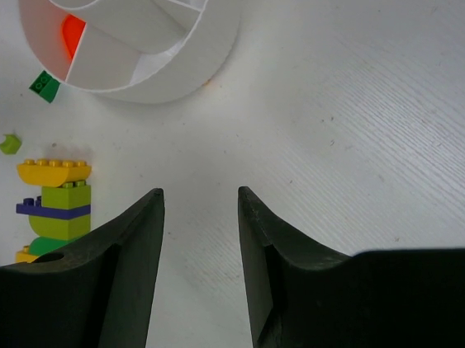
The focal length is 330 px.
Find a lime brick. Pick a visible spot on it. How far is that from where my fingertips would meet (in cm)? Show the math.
Where the fingertips would meet: pixel (200, 194), depth ≈ 14.9 cm
Lime brick: pixel (57, 228), depth ≈ 30.0 cm
Ahead = object depth − fingertip depth = 30.0 − 14.9 = 15.1 cm
Right of the fingertips ≈ -13.8 cm
Down from the fingertips ≈ 5.2 cm
Distance = √(ahead² + right² + down²) = √(15.1² + (-13.8)² + 5.2²) = 21.1 cm
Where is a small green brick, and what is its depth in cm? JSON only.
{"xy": [44, 86], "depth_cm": 32.6}
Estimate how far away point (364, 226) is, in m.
0.247
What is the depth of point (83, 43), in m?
0.213
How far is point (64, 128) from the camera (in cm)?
33.4
